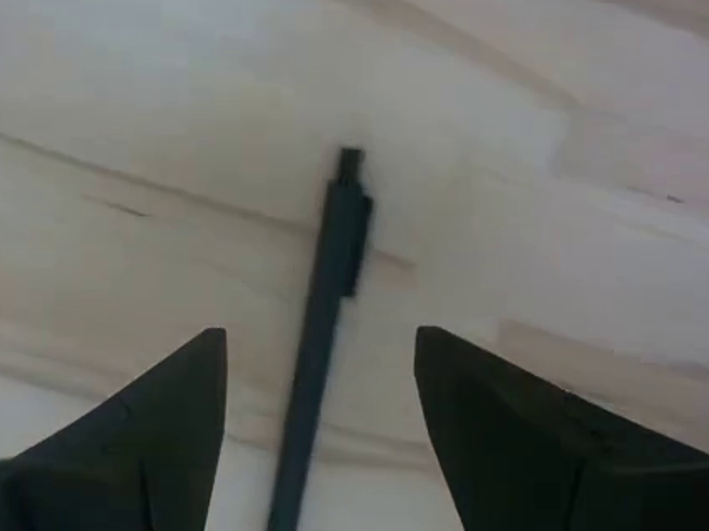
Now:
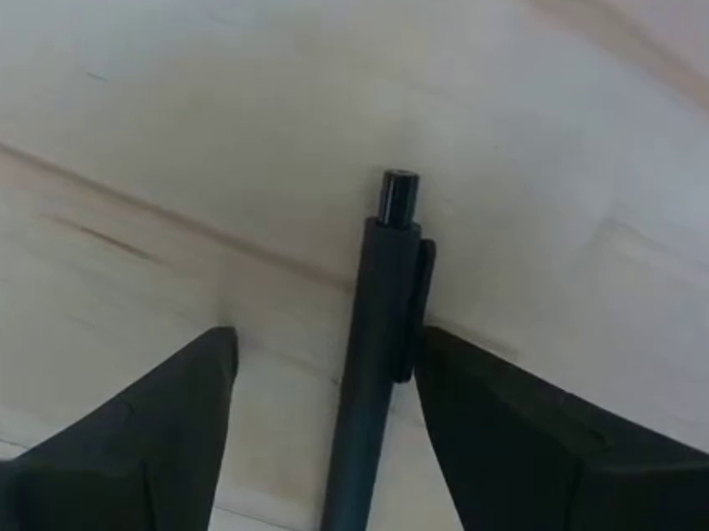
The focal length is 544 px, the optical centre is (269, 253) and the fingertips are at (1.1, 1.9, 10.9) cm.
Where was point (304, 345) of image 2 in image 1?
[268, 274]
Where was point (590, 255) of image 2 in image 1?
[461, 189]
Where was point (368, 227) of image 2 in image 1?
[329, 186]
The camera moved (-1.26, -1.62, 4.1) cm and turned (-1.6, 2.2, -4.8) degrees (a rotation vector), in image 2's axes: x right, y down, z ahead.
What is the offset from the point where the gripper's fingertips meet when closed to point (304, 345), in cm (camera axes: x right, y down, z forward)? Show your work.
Same point in image 1: (268, 274)
Lens distortion: small
Corrected for the turn = (268, 274) rotated by (1.6, -2.2, 4.8) degrees = (246, 258)
Parallax in y = 258 - 345 = -87 px
Pixels from centre = 258 - 253 = 5 px
Depth = (focal length · move down - pixels from centre · move ahead) / parallax = (544 · (-1.62) - 5 · 4.1) / (-87) = (-881.28 - 20.5) / (-87) = -901.78 / (-87) = 10.4 cm
Right of the camera = (x - centre x) · depth / focal length = (304 - 269) · 10.4 / 544 = 0.7 cm
Down from the camera = (y - centre y) · depth / focal length = (345 - 253) · 10.4 / 544 = 1.8 cm
Offset = (right, down, depth) - fingertips = (0.7, 1.8, 10.4) - (1.1, 1.9, 10.9) = (-0.4, -0.1, -0.5) cm
Between the fingers? yes
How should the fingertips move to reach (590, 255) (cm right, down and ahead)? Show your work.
Same point in image 1: (461, 189)
Lens distortion: small
Corrected for the turn = (461, 189) rotated by (1.6, -2.2, 4.8) degrees = (444, 190)
Parallax in x = 444 - 590 = -146 px
Pixels from centre = 444 - 269 = 175 px
Depth = (focal length · move right - pixels from centre · move ahead) / parallax = (544 · (-1.26) - 175 · 4.1) / (-146) = (-685.44 - 717.5) / (-146) = -1402.94 / (-146) = 9.6 cm
Right of the camera = (x - centre x) · depth / focal length = (590 - 269) · 9.6 / 544 = 5.7 cm
Down from the camera = (y - centre y) · depth / focal length = (255 - 253) · 9.6 / 544 = 0.0 cm
Offset = (right, down, depth) - fingertips = (5.7, 0.0, 9.6) - (1.1, 1.9, 10.9) = (4.6, -1.9, -1.3) cm
Between the fingers? no
